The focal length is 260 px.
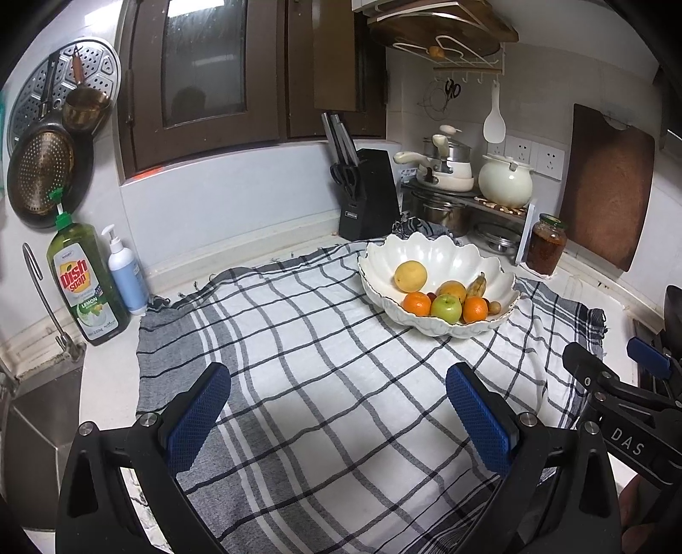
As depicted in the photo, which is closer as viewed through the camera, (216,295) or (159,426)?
(159,426)

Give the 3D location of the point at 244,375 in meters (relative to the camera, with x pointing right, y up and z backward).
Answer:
(-0.125, -0.115, -0.323)

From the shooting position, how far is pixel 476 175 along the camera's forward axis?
2.306ft

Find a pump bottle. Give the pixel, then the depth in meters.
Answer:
(125, 272), 0.370 meters

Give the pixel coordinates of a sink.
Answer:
(38, 426)

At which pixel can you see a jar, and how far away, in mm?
[545,245], 490 mm

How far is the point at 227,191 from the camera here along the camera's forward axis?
0.506m

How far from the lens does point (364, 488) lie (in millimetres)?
202

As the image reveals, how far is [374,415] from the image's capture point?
0.900 feet

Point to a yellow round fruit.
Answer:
(410,276)

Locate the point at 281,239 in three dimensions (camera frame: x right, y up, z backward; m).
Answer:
(-0.138, 0.123, -0.631)

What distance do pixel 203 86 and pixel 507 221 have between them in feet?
2.963

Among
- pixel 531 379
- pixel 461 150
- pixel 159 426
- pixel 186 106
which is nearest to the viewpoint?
pixel 159 426

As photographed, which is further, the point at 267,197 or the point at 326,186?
the point at 326,186

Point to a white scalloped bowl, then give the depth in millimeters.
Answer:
(430, 251), 524 millimeters

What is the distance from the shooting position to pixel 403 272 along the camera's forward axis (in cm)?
44.0

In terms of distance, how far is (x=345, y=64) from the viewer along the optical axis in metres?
0.567

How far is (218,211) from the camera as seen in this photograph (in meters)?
0.515

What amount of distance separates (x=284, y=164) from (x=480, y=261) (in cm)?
48.4

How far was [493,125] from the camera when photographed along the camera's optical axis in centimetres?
51.3

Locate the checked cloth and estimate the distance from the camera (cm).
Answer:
(341,383), 31.4 cm

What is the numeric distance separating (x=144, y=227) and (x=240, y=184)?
231 mm

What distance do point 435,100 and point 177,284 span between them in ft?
2.919
